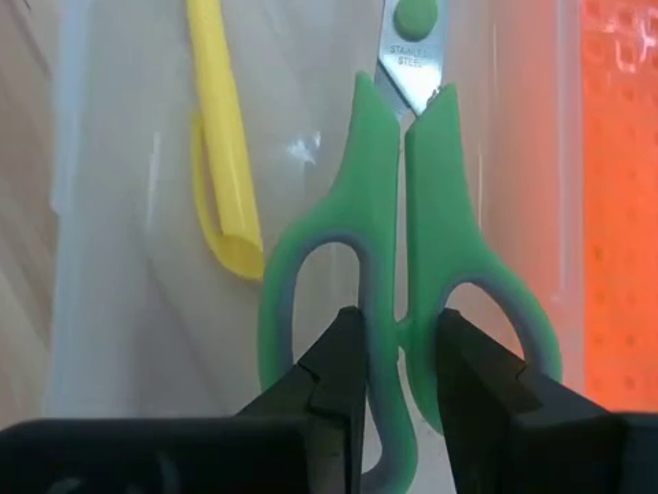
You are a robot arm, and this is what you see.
please estimate depth for the blades seen at (413, 69)
0.11m
How far into the scene is the yellow pen seen at (220, 151), counting from the camera?
0.13m
Does pixel (654, 331) sit beyond the 0.3m mark from the camera?
No
What is the depth value of pixel (314, 72)?
0.15m
Give me the range from the camera to pixel (311, 52).
0.15m
depth from camera for pixel (3, 212)
0.13m
I'd like the distance from the camera to pixel (129, 210).
0.14m
